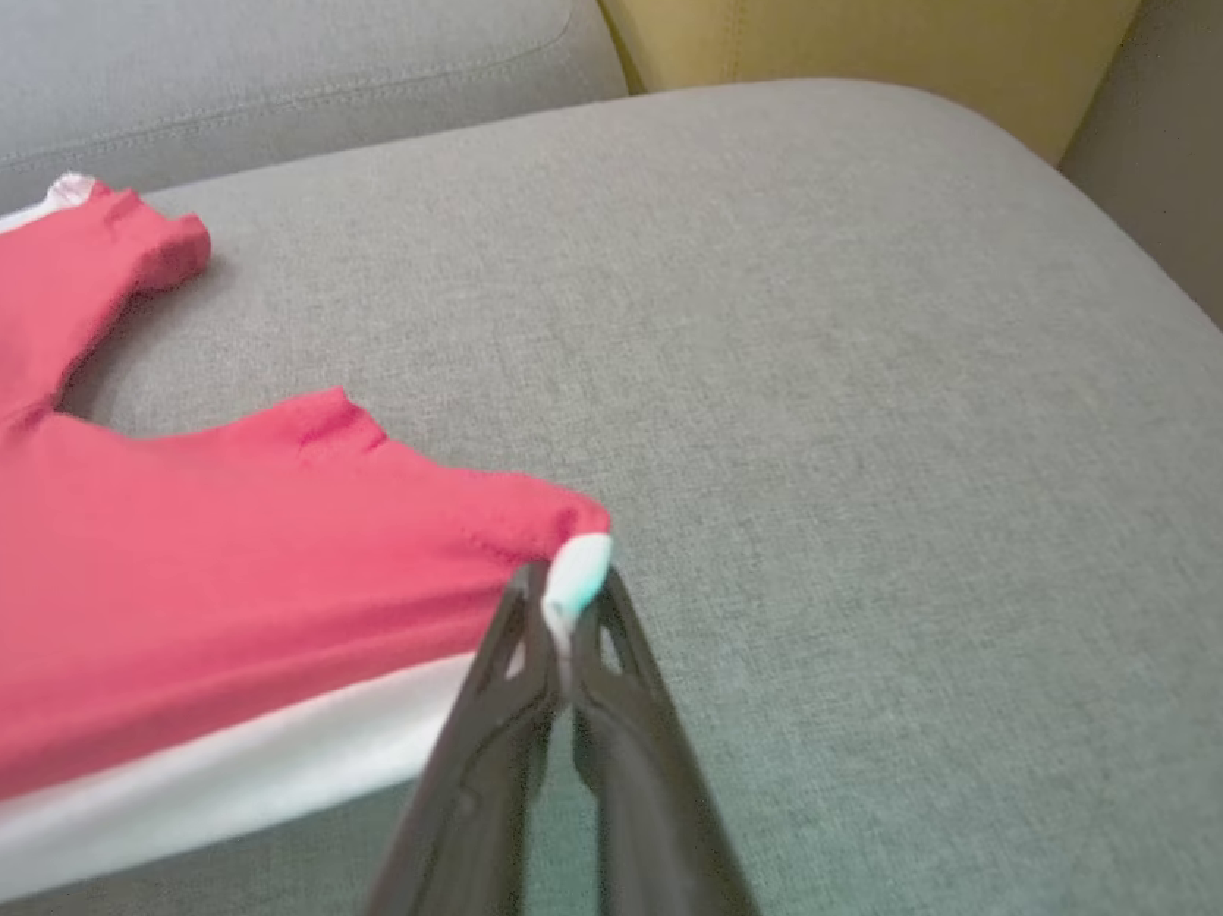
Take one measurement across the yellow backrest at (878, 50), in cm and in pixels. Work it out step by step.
Actual span ≈ 32.6 cm
Edge pixels: (622, 50), (1115, 50)
Apparent span = 1115 − 622 = 493 px
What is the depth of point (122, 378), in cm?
24.5
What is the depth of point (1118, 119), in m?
0.478
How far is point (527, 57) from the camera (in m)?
0.454
